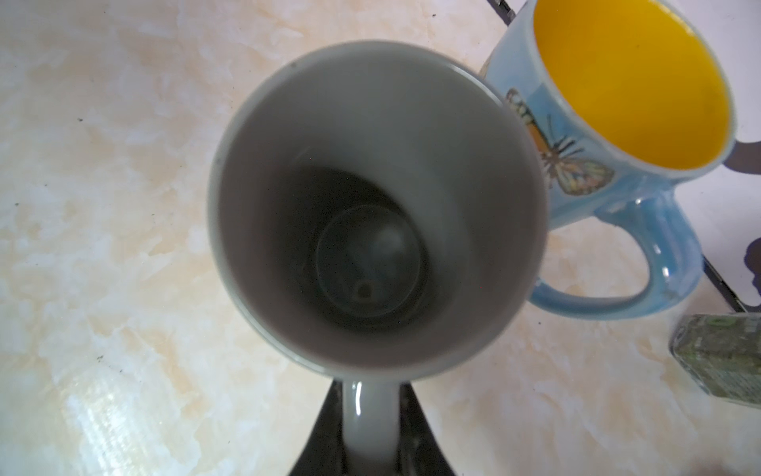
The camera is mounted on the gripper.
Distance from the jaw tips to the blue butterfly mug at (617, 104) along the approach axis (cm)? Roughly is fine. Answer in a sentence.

It's 7 centimetres.

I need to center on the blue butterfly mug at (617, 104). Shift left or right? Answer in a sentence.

I'm going with right.

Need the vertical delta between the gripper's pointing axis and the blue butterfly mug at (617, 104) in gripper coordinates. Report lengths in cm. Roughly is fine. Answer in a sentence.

You need 8 centimetres up.

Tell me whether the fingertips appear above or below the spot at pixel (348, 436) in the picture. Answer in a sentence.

In the picture, the fingertips are above the spot at pixel (348, 436).

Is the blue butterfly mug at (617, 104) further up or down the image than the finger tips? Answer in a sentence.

The blue butterfly mug at (617, 104) is further up in the image.

